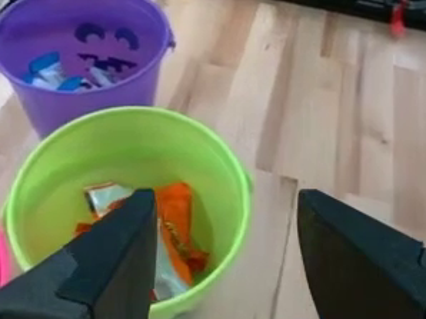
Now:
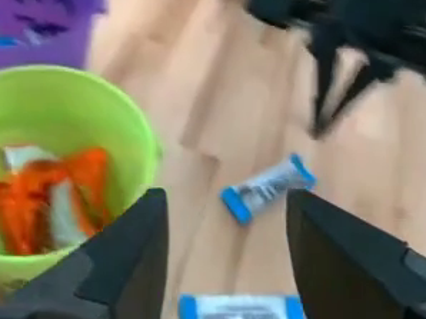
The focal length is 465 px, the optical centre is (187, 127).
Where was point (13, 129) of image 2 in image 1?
[95, 171]
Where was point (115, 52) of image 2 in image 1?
[179, 80]
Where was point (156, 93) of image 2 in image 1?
[224, 118]
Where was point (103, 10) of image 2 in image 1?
[170, 44]
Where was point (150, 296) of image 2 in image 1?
on the gripper
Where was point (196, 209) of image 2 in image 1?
[281, 235]
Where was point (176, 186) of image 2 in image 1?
[257, 212]
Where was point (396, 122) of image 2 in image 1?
out of view
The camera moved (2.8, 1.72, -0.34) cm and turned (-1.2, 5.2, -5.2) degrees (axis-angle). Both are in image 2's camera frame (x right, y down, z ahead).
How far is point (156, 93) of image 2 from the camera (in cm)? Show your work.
Match in image 1: (224, 118)
Lens distortion: small
Corrected for the turn = (224, 118) rotated by (1.2, -5.2, 5.2) degrees = (183, 110)
Parallax in x = 183 − 156 = 27 px
Pixels from centre = 183 − 187 = -4 px
Depth = (focal length × move right − pixels from centre × move ahead) / parallax = (465 × 2.8 − (-4) × (-0.34)) / 27 = (1302 − 1.36) / 27 = 1300.64 / 27 = 48.2 cm
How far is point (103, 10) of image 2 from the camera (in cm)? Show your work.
Match in image 1: (170, 44)
Lens distortion: small
Corrected for the turn = (170, 44) rotated by (1.2, -5.2, 5.2) degrees = (136, 30)
Parallax in x = 136 − 103 = 33 px
Pixels from centre = 136 − 187 = -51 px
Depth = (focal length × move right − pixels from centre × move ahead) / parallax = (465 × 2.8 − (-51) × (-0.34)) / 33 = (1302 − 17.34) / 33 = 1284.66 / 33 = 38.9 cm
